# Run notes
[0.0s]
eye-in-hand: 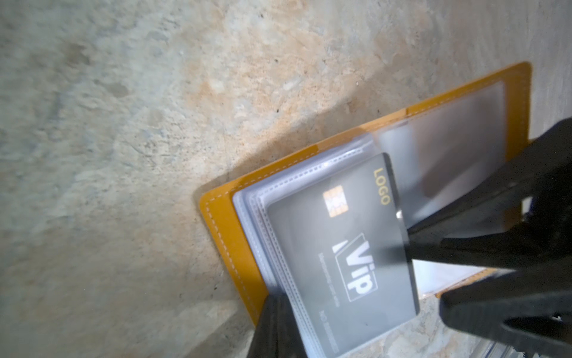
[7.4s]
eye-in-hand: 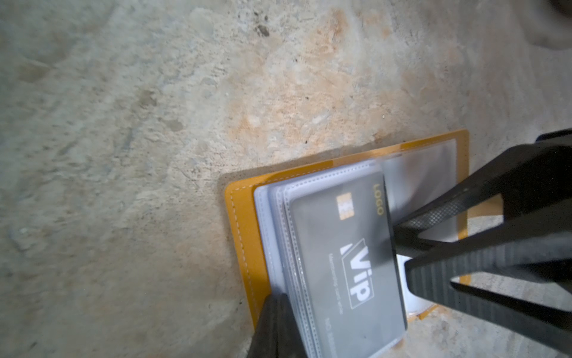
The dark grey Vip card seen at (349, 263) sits 4 inches from the camera.
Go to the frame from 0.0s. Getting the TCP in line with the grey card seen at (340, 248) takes 1 inch to the right and 1 inch up.
